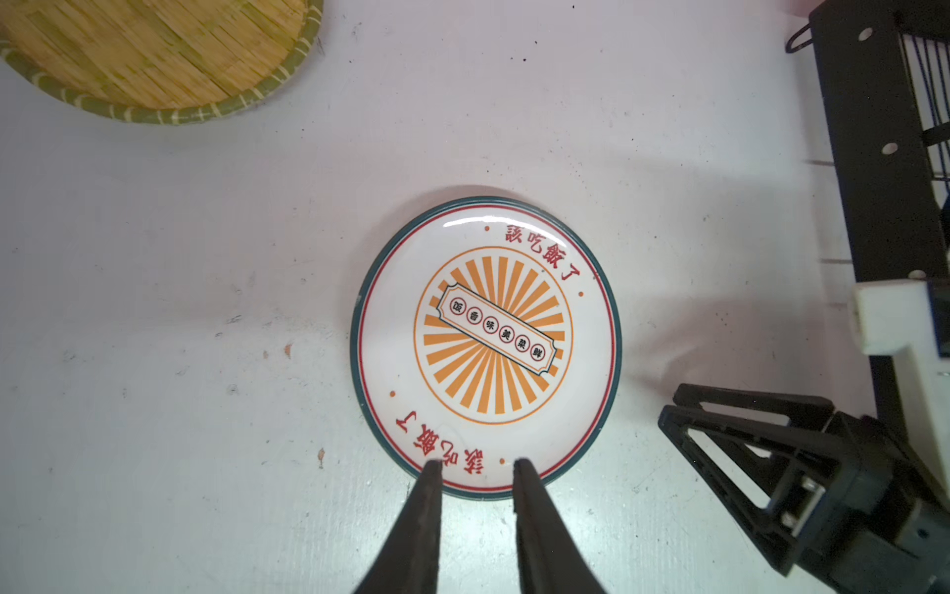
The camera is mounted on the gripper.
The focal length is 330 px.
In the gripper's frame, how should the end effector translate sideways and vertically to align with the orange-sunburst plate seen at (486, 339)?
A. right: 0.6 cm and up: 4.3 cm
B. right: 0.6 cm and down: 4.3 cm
B.
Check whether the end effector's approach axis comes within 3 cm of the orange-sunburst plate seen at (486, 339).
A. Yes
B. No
B.
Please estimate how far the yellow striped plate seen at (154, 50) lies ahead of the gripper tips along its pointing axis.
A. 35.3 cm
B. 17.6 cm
B.
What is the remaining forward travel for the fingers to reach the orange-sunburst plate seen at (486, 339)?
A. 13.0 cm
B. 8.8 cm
A.
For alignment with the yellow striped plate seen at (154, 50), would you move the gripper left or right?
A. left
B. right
A.
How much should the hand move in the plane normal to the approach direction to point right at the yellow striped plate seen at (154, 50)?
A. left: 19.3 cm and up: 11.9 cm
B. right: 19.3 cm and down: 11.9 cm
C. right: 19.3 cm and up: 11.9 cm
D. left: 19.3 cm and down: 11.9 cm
A.
